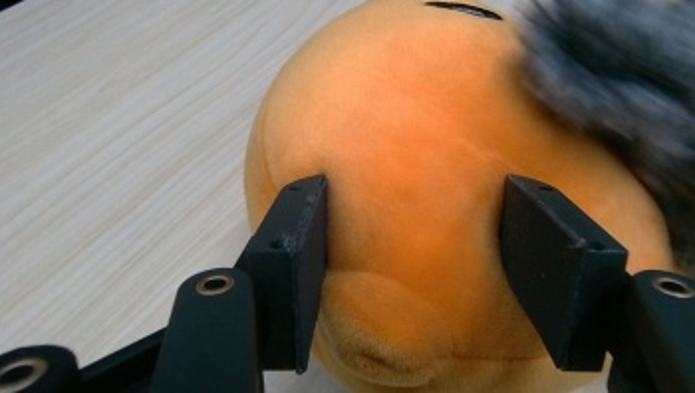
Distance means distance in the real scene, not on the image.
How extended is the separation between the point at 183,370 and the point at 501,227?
6.9 centimetres

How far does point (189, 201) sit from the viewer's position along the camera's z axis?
0.735 feet

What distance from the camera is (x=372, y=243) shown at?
93 millimetres

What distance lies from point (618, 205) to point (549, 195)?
0.02m

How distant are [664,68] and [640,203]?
0.104ft

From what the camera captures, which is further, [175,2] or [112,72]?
[175,2]

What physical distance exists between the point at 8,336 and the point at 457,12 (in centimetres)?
22.0

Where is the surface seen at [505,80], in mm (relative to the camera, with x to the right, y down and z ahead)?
(37, -27, 98)

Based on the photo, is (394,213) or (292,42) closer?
(394,213)

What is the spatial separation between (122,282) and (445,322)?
6.51 inches

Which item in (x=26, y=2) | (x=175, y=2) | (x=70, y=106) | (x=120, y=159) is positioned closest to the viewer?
(x=120, y=159)

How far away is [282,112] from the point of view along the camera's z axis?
11.0cm

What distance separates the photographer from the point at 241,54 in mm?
295

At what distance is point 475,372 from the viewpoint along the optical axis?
90 mm

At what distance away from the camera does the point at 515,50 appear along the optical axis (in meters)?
0.10

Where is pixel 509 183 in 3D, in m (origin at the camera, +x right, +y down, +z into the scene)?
(0.035, -0.003, 0.091)

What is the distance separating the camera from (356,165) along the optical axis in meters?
0.10

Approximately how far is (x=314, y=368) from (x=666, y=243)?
124 mm

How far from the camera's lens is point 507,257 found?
9.1 centimetres

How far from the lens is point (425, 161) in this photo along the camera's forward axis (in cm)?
9.4

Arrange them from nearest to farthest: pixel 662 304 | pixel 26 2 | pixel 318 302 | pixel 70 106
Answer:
pixel 662 304
pixel 318 302
pixel 70 106
pixel 26 2

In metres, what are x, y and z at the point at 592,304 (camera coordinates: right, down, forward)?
(0.039, 0.017, 0.067)

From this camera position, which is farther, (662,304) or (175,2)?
(175,2)
